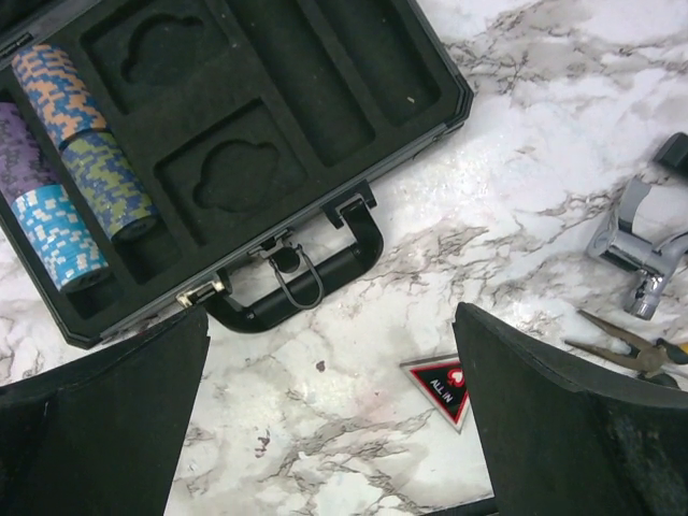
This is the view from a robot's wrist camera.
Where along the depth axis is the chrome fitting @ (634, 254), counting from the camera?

Somewhere near 30 centimetres.

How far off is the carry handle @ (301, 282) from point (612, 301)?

Estimated: 24 centimetres.

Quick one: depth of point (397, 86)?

Looks like 30 centimetres.

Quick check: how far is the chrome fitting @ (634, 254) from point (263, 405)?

roughly 31 centimetres

